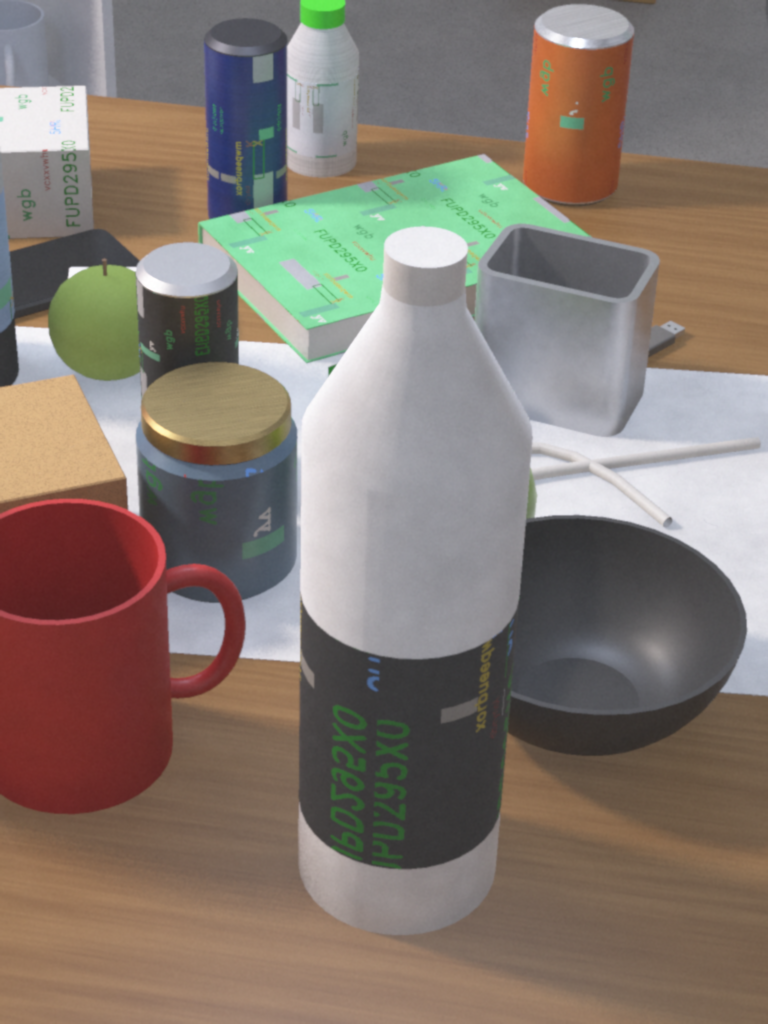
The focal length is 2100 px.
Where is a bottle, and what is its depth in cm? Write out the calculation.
Location: (409, 603)
Opposite edges: (301, 578), (519, 583)
Span in pixels = sqrt((519 - 301)^2 + (583 - 578)^2) = 218 px
True span: about 8.5 cm
Distance = focal length * true span / span in pixels = 2100 * 8.5 / 218 = 81.9 cm
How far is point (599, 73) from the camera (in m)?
1.380
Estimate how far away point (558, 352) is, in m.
1.192
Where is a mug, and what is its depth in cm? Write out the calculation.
Location: (97, 667)
Opposite edges: (122, 802), (123, 508)
Span in pixels = sqrt((123 - 122)^2 + (802 - 508)^2) = 294 px
True span: about 13.4 cm
Distance = focal length * true span / span in pixels = 2100 * 13.4 / 294 = 95.7 cm
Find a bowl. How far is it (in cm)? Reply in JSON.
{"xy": [617, 635], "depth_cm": 105.1}
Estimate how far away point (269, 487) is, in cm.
104.3
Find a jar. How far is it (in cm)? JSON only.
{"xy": [220, 474], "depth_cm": 102.7}
